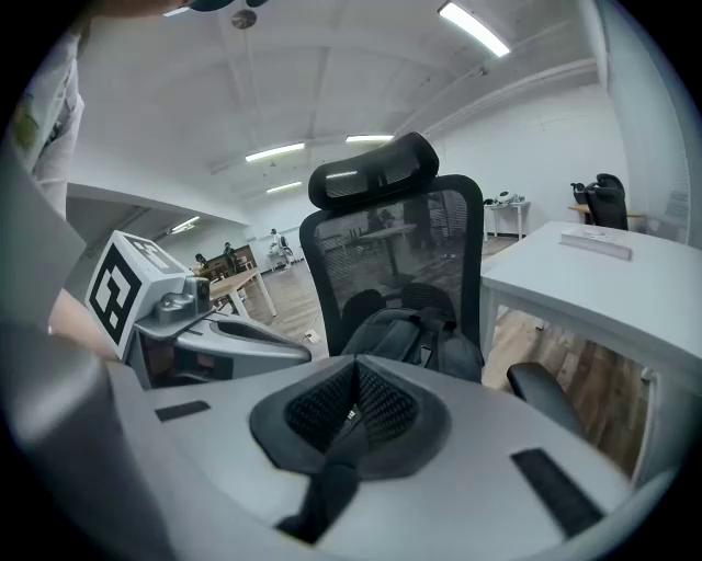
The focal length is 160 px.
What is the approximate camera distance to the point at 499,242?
8.720 feet

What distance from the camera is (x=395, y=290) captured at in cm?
44.5

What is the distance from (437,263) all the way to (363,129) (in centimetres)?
526.1

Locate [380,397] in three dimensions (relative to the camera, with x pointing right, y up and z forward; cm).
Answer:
(1.4, -6.9, 8.0)

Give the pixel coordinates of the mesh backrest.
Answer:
(439,241)

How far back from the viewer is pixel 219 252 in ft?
16.48

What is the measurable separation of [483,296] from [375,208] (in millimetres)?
366

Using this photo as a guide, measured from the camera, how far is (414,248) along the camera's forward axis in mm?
421

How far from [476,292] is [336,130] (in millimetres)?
5085

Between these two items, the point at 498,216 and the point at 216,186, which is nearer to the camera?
the point at 498,216

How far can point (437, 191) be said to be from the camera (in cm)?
37.0

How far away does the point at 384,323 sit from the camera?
0.38m

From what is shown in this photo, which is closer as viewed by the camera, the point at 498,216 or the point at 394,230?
the point at 394,230

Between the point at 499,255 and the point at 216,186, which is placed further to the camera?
the point at 216,186

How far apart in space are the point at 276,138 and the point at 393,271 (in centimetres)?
474.0

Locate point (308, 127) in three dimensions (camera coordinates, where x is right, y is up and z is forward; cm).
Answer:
(-110.6, 360.5, 311.4)

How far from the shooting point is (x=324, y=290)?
506 millimetres

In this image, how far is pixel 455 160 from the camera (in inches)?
124.10
